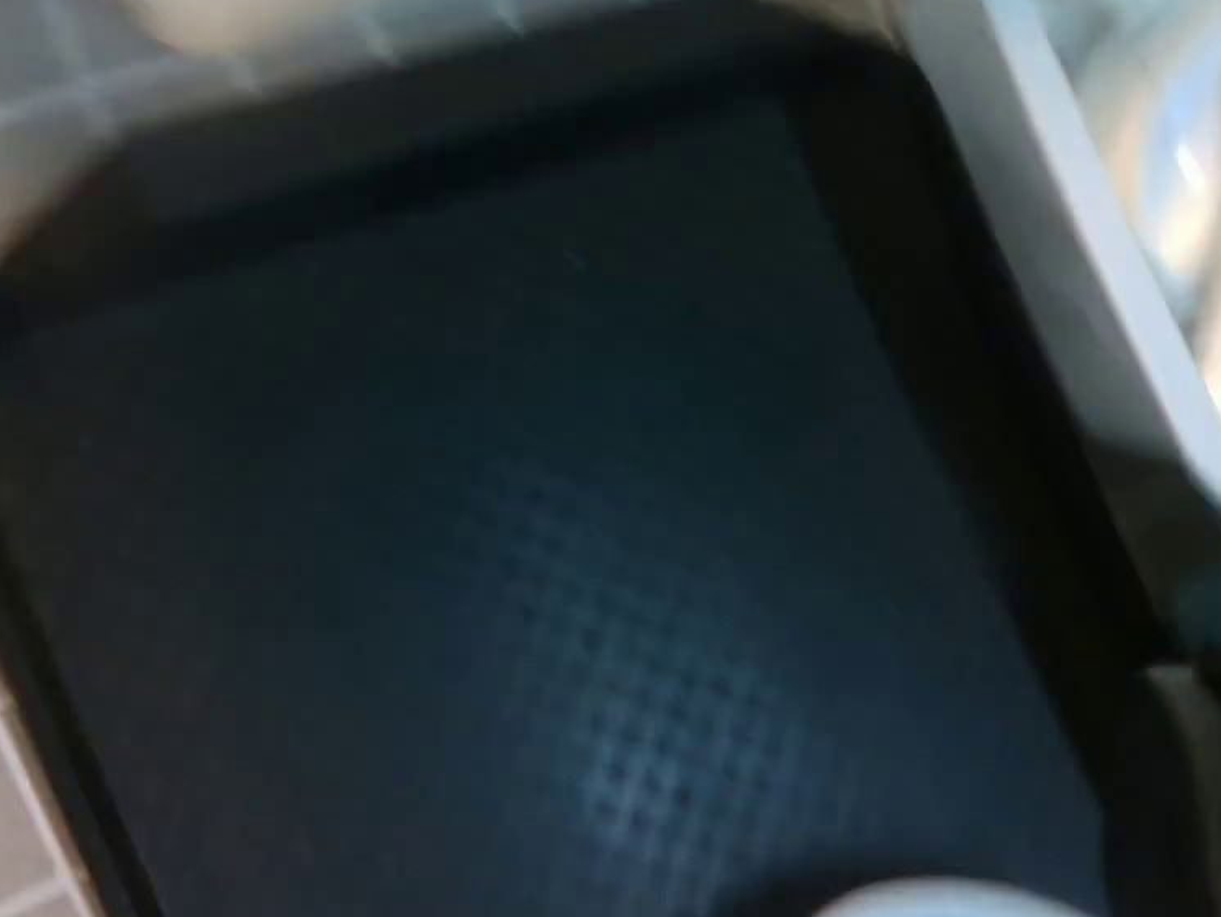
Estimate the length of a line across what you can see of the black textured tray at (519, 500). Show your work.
True size ~ 31.6 cm
Edges: (10, 675), (1061, 412)
Apparent size = sqrt((1061 - 10)**2 + (675 - 412)**2) = 1083 px
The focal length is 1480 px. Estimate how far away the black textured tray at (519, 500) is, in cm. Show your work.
Depth = focal length * true size / apparent size = 1480 * 31.6 / 1083 = 43.2 cm
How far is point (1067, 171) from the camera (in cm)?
39.4
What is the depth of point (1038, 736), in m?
0.467
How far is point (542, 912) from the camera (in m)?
0.410
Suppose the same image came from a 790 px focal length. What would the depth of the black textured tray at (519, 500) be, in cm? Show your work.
Depth = focal length * true size / apparent size = 790 * 31.6 / 1083 = 23.1 cm
